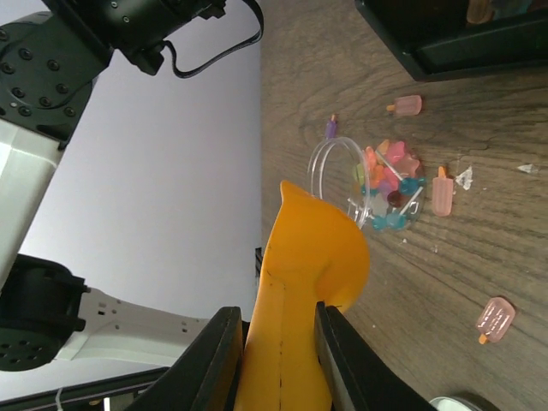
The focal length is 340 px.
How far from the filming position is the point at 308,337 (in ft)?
0.290

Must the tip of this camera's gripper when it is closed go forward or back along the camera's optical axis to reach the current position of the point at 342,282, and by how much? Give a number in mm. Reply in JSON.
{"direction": "forward", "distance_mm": 33}

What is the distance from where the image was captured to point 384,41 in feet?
0.645

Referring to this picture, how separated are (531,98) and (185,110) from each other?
1.997ft

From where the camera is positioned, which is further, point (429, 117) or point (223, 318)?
point (429, 117)

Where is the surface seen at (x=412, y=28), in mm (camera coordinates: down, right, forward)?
(-102, 80, 190)

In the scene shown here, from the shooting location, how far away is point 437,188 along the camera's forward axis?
0.240 meters

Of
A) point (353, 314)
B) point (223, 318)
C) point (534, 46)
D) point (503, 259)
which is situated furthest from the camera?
point (353, 314)

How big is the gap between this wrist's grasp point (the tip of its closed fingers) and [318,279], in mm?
26

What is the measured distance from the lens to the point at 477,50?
0.524 feet

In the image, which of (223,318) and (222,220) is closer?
(223,318)

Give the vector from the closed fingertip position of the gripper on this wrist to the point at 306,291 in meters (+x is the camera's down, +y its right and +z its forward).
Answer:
(-0.007, 0.009, 0.010)

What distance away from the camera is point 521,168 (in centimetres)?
18.5

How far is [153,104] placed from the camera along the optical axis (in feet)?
2.162

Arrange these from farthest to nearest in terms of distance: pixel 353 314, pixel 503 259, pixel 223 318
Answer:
pixel 353 314, pixel 503 259, pixel 223 318

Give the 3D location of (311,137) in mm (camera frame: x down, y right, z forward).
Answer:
(-91, 52, 448)

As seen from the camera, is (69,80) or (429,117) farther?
(429,117)

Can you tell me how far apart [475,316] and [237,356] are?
0.660 ft

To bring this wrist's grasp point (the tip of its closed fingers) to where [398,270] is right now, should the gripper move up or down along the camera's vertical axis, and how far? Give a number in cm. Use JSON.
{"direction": "down", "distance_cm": 2.3}

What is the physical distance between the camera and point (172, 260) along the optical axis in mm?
747

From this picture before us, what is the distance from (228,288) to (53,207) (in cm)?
41.0

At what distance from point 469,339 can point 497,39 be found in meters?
0.187

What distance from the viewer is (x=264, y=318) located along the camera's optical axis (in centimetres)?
9.4

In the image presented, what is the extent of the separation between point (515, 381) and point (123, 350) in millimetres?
366

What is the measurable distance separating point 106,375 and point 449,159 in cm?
85.3

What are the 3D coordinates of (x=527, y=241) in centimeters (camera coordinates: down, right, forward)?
(2.0, 14.2, 18.4)

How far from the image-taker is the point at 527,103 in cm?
17.8
